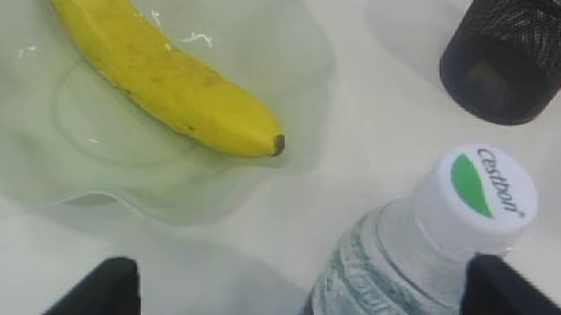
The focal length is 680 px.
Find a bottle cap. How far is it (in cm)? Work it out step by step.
Position in the image: (476, 200)
Endpoints: (437, 242), (517, 163)
Apparent size = √((517 - 437)² + (242 - 163)²) = 112 px
True size ≈ 3.4 cm
Depth = focal length × true size / apparent size = 680 × 3.4 / 112 = 20.6 cm
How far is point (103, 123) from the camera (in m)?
0.396
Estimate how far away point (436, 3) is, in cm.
53.6
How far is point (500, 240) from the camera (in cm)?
19.6
